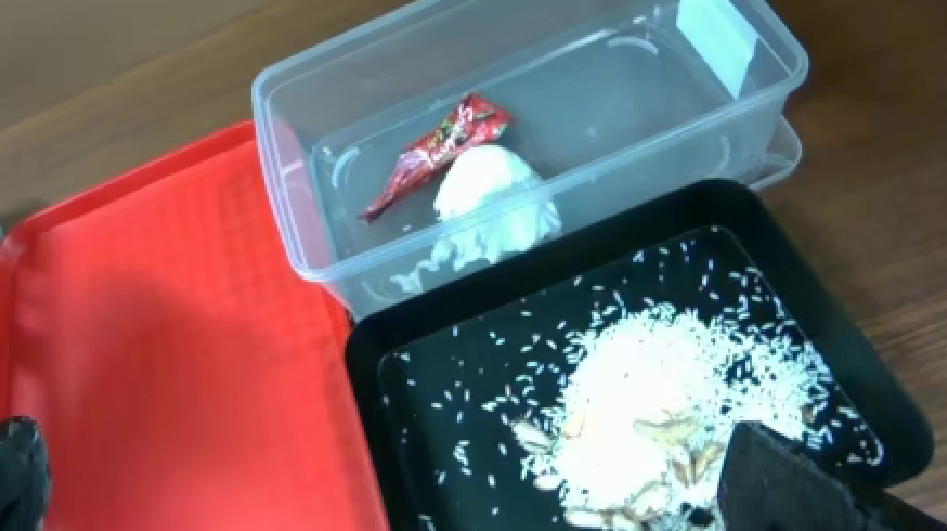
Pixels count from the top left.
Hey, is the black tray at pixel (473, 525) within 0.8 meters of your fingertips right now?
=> Yes
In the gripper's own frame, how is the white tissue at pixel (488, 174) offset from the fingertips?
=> 0.068 meters right / 0.113 meters down / 0.365 meters forward
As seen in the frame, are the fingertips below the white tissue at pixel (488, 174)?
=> Yes
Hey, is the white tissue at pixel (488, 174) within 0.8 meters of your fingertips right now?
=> Yes
